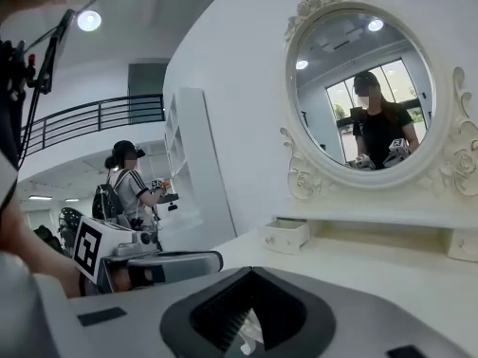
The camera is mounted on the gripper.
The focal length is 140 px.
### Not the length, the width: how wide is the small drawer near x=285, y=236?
16.0 cm

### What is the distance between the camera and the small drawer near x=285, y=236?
41.2 cm

